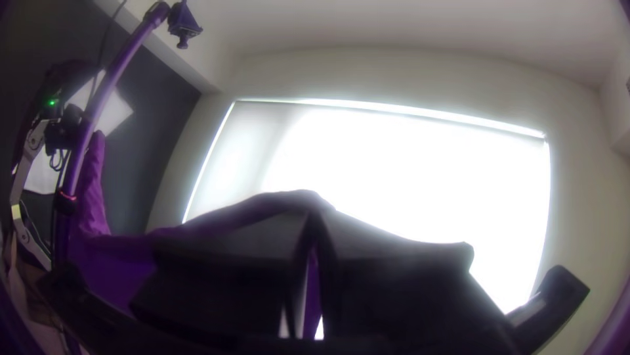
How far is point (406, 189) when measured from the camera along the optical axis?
2.741 feet

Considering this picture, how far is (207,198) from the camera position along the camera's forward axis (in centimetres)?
127.7

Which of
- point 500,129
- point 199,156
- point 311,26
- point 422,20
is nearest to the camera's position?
point 500,129

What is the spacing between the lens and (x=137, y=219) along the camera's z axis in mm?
1424

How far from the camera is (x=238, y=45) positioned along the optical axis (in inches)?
63.13

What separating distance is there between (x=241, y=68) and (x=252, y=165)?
3.030 ft

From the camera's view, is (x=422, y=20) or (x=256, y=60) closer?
(x=422, y=20)

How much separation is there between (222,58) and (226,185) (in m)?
1.036

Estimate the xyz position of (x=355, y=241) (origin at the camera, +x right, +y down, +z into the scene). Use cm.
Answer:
(1.0, 2.2, 5.1)

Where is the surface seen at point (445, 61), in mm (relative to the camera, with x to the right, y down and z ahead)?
(662, -453, 944)

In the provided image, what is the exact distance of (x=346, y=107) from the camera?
110.8 centimetres

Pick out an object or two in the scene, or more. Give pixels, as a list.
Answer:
- t-shirt [118, 270]

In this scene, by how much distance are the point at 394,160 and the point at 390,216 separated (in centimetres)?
23.6

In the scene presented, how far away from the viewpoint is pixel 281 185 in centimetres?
108.6

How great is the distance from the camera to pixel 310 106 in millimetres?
1211

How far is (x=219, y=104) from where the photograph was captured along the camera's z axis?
163.1 cm

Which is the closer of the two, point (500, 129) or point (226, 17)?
point (500, 129)

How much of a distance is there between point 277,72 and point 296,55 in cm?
17.8
